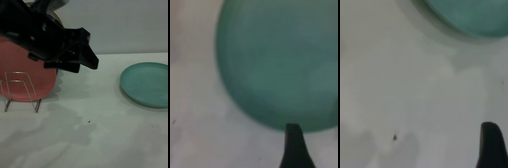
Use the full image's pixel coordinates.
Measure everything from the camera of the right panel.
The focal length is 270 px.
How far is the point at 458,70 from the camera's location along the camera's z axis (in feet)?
1.044

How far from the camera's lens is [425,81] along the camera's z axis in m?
0.297

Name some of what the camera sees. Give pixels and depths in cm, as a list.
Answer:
- green plate (476, 0): 34.5 cm

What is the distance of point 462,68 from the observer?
322mm

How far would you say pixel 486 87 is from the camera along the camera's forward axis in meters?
0.332

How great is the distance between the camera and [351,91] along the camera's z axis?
26.2 centimetres

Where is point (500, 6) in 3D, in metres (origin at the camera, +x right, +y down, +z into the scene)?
(0.101, -0.103, 0.360)

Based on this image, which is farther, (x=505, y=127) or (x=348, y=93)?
(x=505, y=127)

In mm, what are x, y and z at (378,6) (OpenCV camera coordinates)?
(-47, -80, 289)

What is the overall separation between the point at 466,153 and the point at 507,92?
9.8 cm

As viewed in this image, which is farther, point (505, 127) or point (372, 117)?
point (505, 127)

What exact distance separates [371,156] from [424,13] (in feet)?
0.537

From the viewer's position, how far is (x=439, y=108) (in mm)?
298

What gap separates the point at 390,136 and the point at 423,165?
0.146ft

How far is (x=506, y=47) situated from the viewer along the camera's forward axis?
1.182 ft

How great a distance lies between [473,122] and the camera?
313 millimetres

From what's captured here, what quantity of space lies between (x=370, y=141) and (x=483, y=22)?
0.198 meters
